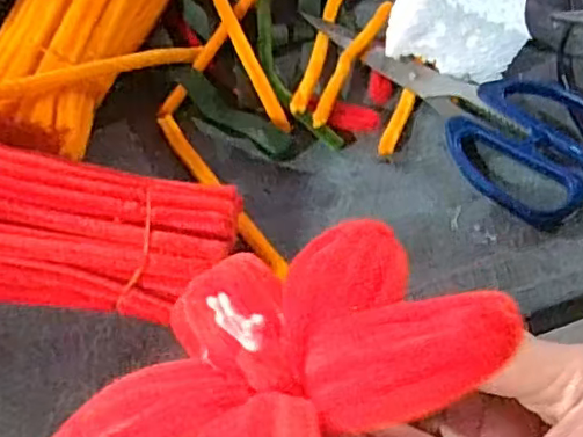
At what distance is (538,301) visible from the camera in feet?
0.969

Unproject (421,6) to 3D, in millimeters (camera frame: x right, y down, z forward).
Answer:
(61, -101, 333)

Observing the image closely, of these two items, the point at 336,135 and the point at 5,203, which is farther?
the point at 336,135

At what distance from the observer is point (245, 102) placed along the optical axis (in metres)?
0.364

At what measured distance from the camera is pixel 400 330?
0.596 ft

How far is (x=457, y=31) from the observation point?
339mm

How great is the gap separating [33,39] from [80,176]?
102 millimetres

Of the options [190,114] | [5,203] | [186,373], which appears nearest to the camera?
[186,373]

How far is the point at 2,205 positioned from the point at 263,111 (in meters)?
0.132

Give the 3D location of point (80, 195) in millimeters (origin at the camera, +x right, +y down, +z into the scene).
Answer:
(-79, -9, 283)

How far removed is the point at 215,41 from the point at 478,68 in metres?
0.137

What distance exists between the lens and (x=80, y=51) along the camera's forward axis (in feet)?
1.155

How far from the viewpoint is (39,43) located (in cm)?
34.9

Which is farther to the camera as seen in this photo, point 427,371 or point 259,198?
point 259,198

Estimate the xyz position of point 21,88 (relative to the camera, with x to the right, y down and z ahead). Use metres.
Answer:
(-0.116, -0.057, 0.328)

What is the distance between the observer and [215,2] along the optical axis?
0.390m

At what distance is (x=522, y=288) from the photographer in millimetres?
300

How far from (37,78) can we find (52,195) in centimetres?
7.7

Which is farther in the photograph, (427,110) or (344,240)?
(427,110)

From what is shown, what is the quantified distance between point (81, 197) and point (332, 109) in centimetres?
13.2

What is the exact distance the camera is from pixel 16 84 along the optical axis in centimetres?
32.8

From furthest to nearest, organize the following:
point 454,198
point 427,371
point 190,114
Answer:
point 190,114, point 454,198, point 427,371

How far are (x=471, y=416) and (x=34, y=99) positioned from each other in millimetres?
227
